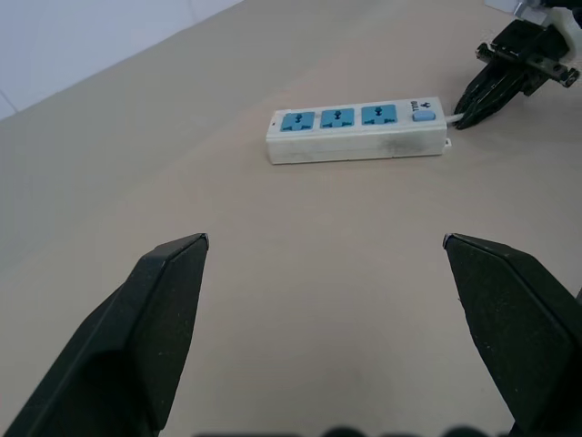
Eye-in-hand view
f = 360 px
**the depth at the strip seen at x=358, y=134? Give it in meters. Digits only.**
0.341

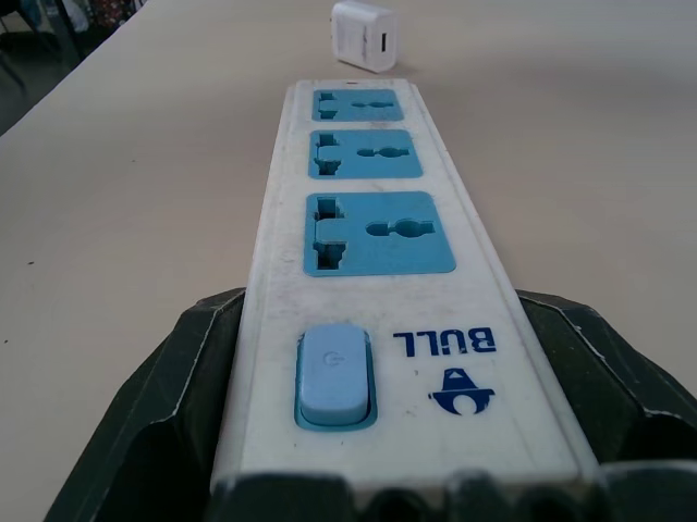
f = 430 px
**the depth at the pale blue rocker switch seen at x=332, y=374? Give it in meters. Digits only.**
0.068

